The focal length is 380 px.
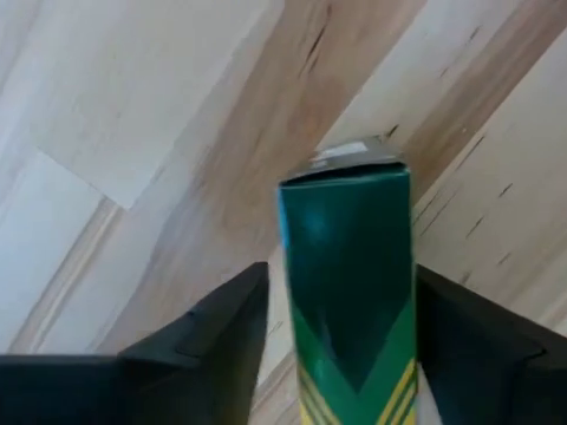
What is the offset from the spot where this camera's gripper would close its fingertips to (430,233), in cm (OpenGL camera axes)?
(4.2, 1.2, -4.2)

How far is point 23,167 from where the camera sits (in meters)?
0.159

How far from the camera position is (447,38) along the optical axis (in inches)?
5.30

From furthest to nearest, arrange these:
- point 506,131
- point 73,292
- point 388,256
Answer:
point 73,292 > point 506,131 > point 388,256

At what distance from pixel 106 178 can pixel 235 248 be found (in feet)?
0.190

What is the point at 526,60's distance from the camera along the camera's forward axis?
0.439 ft

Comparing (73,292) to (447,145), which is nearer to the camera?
(447,145)

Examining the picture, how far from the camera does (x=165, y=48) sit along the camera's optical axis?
5.68 inches

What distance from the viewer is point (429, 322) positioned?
0.282 ft

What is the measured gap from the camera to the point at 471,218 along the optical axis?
0.485ft

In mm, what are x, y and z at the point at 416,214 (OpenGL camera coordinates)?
(53, -1, -149)

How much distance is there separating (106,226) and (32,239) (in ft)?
0.108

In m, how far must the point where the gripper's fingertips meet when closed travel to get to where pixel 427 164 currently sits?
0.065

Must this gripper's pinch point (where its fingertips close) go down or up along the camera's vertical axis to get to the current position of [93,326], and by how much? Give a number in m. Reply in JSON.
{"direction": "down", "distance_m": 0.030}

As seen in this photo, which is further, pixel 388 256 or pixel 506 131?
pixel 506 131

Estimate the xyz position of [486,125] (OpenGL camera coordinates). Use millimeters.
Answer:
(77, 33, -140)

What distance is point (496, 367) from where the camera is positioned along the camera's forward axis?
0.203ft

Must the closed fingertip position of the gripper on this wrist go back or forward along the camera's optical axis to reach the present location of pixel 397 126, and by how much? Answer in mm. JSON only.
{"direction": "forward", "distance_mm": 35}

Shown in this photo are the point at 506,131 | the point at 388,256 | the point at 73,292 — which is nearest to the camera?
the point at 388,256

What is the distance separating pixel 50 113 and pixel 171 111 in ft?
0.156

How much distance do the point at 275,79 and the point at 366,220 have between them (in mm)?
86

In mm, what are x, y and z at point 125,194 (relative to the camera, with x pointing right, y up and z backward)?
(-63, 7, -158)

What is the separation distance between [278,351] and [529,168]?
12.8 centimetres

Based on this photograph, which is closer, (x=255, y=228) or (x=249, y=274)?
(x=249, y=274)

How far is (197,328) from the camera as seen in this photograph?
0.222ft

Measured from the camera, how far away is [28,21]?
0.480 feet

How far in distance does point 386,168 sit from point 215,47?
95 mm
